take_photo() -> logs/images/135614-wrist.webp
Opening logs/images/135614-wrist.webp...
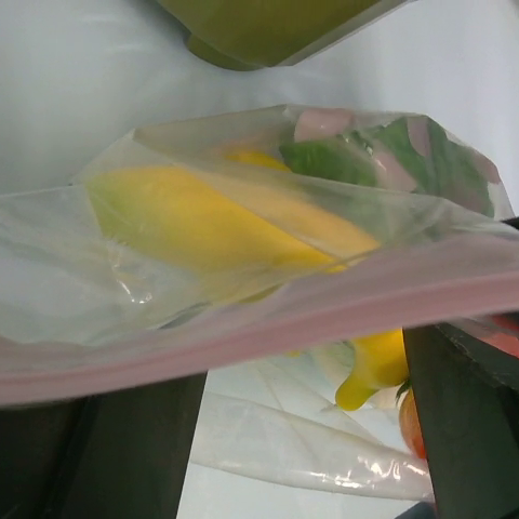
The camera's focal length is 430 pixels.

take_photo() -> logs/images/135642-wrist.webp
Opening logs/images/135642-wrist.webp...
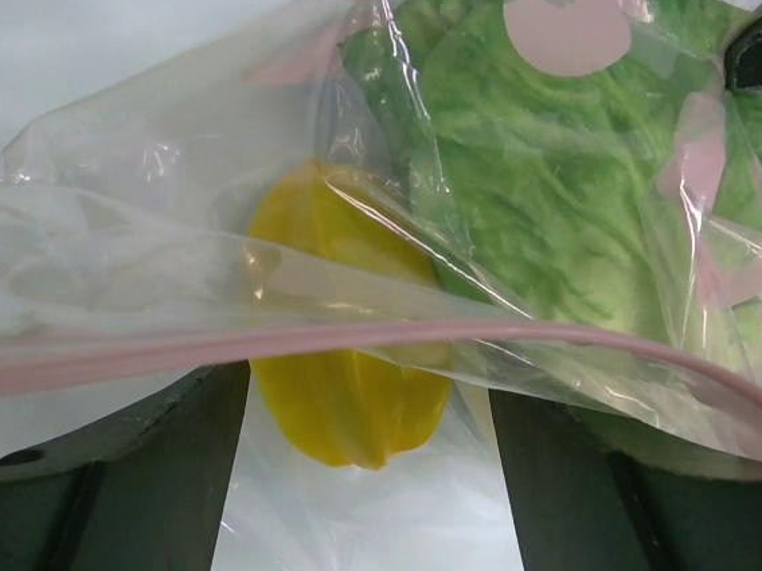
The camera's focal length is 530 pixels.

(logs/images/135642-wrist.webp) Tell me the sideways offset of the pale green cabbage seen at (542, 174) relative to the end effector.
Just about 48 mm right.

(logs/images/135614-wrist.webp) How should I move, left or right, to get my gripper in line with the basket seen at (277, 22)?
Left for the basket seen at (277, 22).

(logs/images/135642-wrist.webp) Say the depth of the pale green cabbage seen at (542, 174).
Approximately 141 mm.

